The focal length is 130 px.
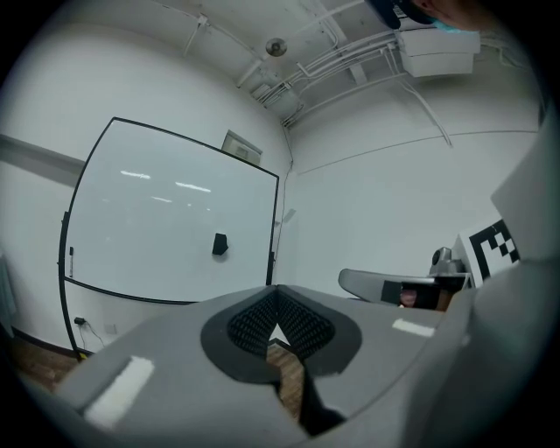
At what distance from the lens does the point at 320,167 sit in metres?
1.416

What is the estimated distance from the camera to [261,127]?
1.406 metres

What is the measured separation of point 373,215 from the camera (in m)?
0.976

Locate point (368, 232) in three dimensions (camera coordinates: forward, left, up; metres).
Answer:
(0.977, -0.754, -0.078)

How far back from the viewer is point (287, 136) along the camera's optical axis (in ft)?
5.844

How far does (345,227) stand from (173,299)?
132.0cm

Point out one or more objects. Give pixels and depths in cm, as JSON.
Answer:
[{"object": "eraser", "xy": [220, 244], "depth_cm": 66.0}]

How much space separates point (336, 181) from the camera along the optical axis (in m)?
1.261

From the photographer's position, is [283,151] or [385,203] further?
[283,151]

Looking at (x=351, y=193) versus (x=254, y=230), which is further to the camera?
(x=351, y=193)

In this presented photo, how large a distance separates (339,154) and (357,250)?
102.8 cm

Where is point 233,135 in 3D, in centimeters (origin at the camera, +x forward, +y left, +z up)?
(113.3, 44.9, 87.3)

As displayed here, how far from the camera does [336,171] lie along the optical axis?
1.278 meters

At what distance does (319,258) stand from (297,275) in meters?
0.308

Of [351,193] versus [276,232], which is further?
[276,232]

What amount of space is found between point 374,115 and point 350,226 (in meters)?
1.320

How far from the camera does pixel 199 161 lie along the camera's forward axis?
2.048 ft

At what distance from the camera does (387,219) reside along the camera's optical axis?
896mm
